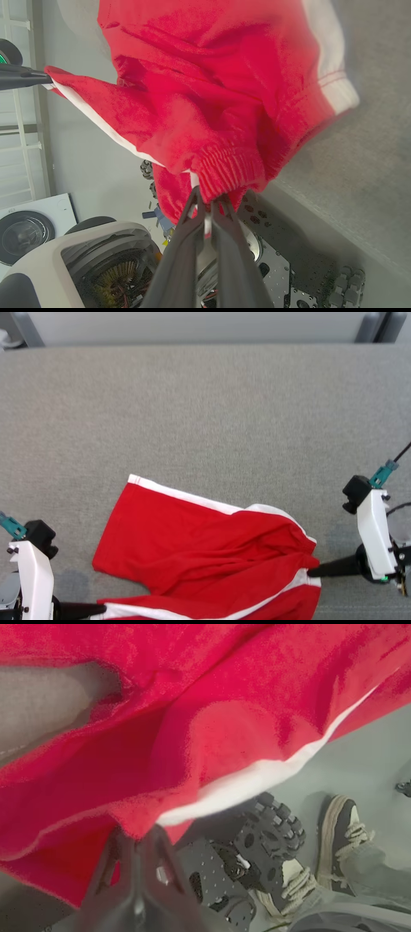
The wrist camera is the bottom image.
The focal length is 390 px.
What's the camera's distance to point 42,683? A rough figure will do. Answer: Estimated at 16 cm.
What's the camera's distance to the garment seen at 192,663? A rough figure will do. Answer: Estimated at 18 cm.
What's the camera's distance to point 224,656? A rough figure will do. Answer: Estimated at 19 cm.
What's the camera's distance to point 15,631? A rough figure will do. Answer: Estimated at 13 cm.
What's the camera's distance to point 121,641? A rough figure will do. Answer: Estimated at 16 cm.
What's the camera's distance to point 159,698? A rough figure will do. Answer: Estimated at 17 cm.
